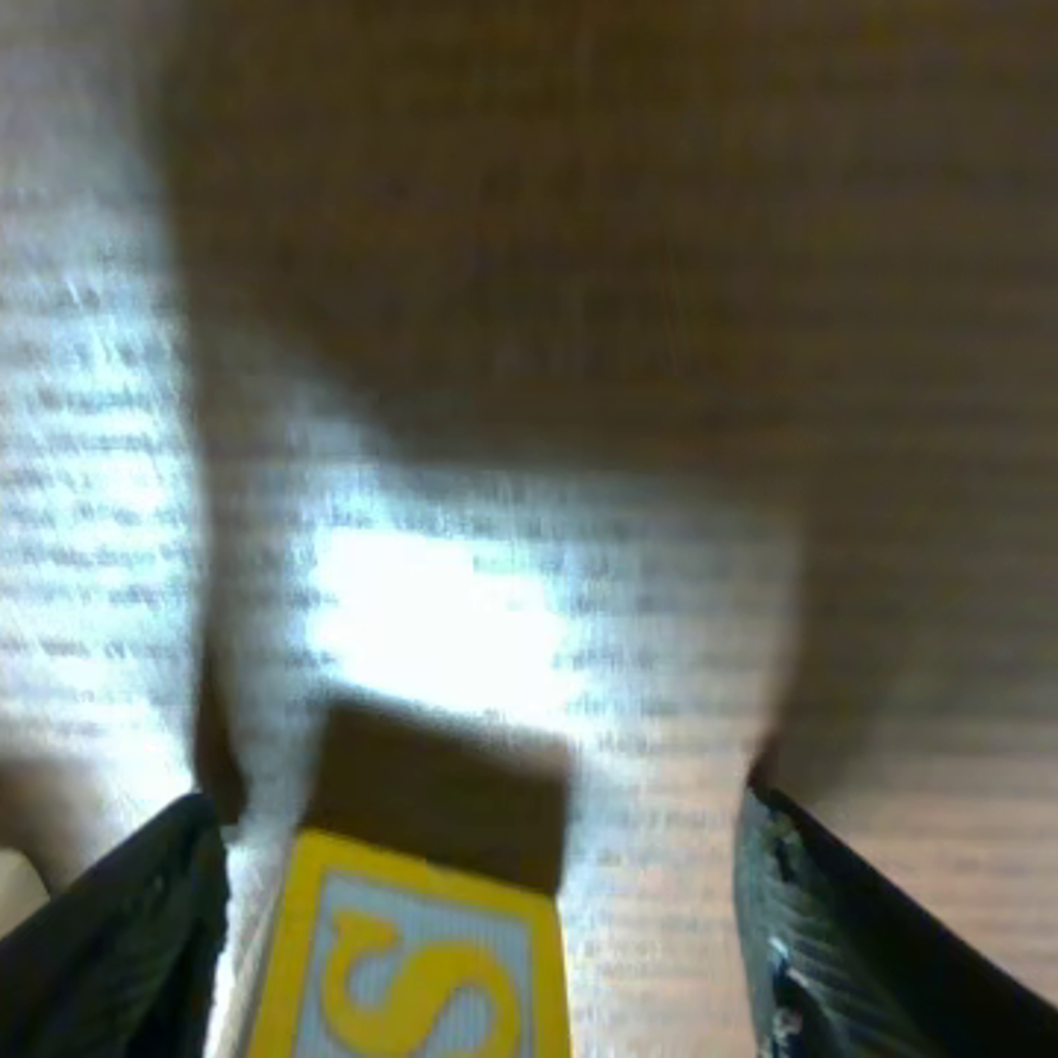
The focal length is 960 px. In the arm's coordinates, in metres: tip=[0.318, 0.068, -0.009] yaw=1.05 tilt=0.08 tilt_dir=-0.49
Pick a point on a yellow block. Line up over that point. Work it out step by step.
Yellow block: at (418, 950)
Spot straight below the gripper: (462, 837)
Gap right in the image ≈ -0.004 m
Gap up in the image ≈ -0.003 m
Image right, in the arm's axes = (cos(yaw), sin(yaw)) = (cos(1.05), sin(1.05)) = (0.498, 0.867)
Image up, in the arm's axes = (-sin(yaw), cos(yaw)) = (-0.867, 0.498)
Move = gap right · image right + gap up · image up = -0.004 · (0.498, 0.867) + (-0.003) · (-0.867, 0.498) = (0.001, -0.005) m
New position = tip + move = (0.318, 0.068) + (0.001, -0.005) = (0.319, 0.063) m
Distance to move = √(0.001² + (-0.005)²) = 0.005 m
Lined up before the move (within 0.02 m)? 0.005 < 0.02, so yes
